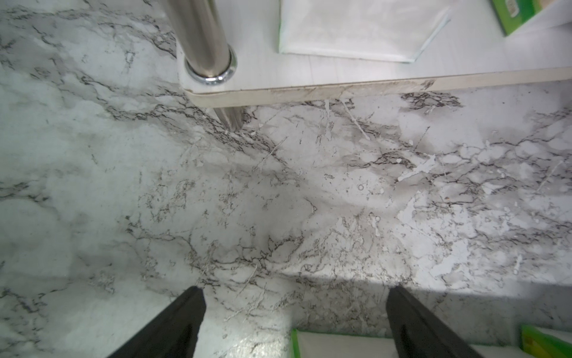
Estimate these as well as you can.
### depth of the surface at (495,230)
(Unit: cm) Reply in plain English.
From the viewpoint of this photo, the surface at (495,230) is 19.0 cm away.

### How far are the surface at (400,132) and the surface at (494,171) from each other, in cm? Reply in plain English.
Going straight from the surface at (400,132) to the surface at (494,171) covers 10.2 cm.

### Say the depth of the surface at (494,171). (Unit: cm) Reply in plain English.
The depth of the surface at (494,171) is 20.0 cm.

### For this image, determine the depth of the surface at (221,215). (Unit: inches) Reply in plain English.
The estimated depth of the surface at (221,215) from the camera is 6.6 in.

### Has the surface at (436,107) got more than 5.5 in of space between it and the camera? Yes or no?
Yes.

